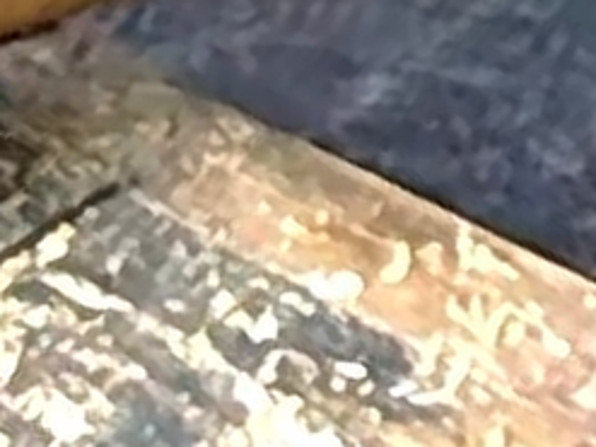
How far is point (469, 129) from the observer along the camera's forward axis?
1587 millimetres

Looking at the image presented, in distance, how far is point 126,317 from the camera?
715mm

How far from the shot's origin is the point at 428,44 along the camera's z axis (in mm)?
1680

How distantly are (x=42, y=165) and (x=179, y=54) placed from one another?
88.7cm

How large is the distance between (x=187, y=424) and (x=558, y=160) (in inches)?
36.76

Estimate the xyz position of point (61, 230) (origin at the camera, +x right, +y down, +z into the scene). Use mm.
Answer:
(-95, 3, 748)

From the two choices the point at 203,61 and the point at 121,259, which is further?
the point at 203,61

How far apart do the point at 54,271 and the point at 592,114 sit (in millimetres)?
949

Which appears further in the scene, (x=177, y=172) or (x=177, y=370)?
(x=177, y=172)

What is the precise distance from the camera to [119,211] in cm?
75.9

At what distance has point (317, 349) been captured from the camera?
70.4cm

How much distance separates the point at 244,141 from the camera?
79.7 centimetres

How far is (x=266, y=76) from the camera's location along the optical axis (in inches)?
64.43

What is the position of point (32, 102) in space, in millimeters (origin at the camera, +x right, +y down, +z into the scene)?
(-116, -53, 811)

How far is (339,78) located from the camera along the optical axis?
1.629 metres

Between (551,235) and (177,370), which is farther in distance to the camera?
(551,235)

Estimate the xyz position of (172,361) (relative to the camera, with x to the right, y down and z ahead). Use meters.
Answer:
(-0.047, 0.051, 0.697)

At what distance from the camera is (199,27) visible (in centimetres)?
166.6

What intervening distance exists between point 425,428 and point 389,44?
102.9 centimetres

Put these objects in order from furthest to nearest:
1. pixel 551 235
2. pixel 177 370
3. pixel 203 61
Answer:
pixel 203 61
pixel 551 235
pixel 177 370

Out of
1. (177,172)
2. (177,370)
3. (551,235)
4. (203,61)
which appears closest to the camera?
(177,370)

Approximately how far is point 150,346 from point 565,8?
109.0 centimetres
